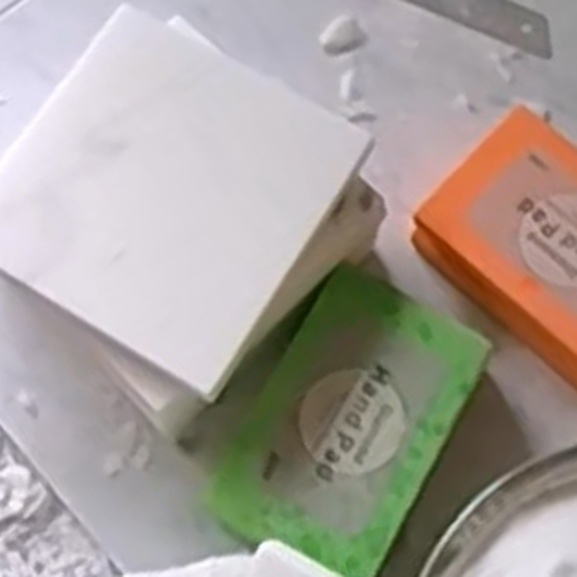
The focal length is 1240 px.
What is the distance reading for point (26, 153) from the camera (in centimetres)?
41.0

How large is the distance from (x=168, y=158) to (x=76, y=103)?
0.037 meters

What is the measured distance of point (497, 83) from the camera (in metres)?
0.477

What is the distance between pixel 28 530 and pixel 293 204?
0.149m

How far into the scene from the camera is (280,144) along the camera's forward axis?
403mm

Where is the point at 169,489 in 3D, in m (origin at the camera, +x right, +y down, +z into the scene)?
(-0.040, 0.068, 0.433)

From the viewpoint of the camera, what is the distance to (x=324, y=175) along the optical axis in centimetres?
39.8

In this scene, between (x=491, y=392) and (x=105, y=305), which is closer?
(x=105, y=305)

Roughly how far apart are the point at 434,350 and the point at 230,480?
78 millimetres

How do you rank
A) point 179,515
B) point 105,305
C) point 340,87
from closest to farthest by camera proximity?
point 105,305, point 179,515, point 340,87

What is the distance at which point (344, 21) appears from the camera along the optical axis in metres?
0.485

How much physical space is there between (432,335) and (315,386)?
0.042 m

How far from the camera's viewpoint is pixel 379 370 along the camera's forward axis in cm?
41.3

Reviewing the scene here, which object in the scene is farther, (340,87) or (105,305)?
(340,87)

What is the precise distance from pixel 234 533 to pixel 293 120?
133mm

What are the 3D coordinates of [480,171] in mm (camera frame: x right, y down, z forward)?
(67, -41, 432)

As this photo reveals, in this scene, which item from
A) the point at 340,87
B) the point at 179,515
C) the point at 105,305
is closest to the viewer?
the point at 105,305

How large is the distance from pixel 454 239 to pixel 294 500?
10.2 centimetres

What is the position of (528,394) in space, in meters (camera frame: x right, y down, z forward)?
(0.084, 0.037, 0.439)

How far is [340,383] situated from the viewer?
0.411m

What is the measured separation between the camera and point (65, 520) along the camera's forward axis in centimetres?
43.9

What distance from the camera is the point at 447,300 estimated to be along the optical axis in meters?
0.447
